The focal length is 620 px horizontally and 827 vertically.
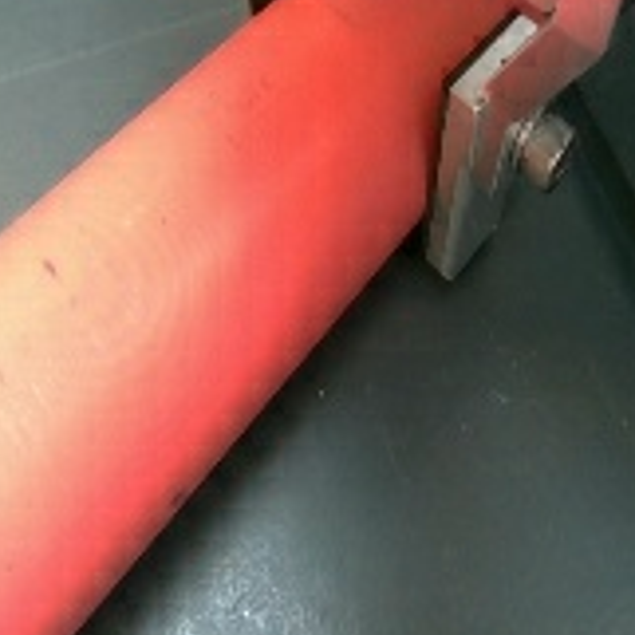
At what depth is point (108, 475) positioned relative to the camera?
10.4 centimetres

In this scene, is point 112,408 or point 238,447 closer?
point 112,408

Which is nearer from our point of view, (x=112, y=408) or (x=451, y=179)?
(x=112, y=408)

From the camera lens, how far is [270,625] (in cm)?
11.3

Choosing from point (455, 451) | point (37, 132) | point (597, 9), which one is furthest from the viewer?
point (37, 132)

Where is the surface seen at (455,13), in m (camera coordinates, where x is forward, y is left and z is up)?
(0.135, -0.031, 0.052)

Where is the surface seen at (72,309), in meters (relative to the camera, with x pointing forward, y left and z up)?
(0.103, 0.041, 0.001)

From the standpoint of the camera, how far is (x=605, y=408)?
0.418 ft

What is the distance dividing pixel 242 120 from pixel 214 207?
0.015 metres

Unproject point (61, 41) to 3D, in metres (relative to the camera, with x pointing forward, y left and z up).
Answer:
(0.169, 0.071, 0.058)

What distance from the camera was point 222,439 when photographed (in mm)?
120

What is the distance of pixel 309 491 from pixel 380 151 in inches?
2.10

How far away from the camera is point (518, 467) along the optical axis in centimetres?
12.3

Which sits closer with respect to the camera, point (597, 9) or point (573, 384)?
point (597, 9)

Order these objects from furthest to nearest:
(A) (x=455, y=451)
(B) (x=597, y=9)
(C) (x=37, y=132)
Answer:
(C) (x=37, y=132), (A) (x=455, y=451), (B) (x=597, y=9)

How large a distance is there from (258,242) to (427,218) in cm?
4.2

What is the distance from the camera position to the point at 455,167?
123 millimetres

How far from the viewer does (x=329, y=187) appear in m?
0.121

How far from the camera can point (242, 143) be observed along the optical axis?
0.116m

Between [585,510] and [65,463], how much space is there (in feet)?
0.311

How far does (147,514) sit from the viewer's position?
11.2cm

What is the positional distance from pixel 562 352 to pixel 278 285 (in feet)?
0.206
